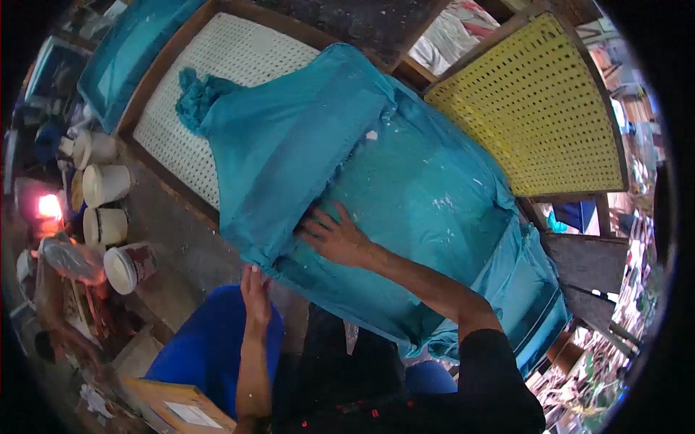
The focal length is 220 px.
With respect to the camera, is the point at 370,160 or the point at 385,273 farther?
the point at 370,160

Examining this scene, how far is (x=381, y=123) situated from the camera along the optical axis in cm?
47.4

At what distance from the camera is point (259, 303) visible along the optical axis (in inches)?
17.03

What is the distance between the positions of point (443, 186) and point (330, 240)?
1.066 feet

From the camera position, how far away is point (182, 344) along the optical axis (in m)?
0.633

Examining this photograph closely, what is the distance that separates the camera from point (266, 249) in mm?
450

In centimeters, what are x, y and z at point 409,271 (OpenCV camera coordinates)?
(15.1, 11.0, 41.4)

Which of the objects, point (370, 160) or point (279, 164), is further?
point (370, 160)

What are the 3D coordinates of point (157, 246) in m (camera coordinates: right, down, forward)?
(-1.210, 0.204, 1.160)

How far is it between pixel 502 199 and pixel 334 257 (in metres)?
0.485

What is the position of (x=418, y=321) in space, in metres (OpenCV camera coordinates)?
(0.261, 0.320, 0.585)

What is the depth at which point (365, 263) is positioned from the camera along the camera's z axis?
1.468 ft

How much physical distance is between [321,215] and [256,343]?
32.2cm

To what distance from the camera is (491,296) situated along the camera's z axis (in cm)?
52.5

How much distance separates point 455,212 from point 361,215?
265mm

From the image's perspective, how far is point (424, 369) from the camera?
1326 millimetres

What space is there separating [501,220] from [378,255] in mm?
394

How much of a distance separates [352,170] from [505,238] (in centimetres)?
48.3

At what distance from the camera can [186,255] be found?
1201 millimetres

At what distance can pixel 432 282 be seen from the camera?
389 mm
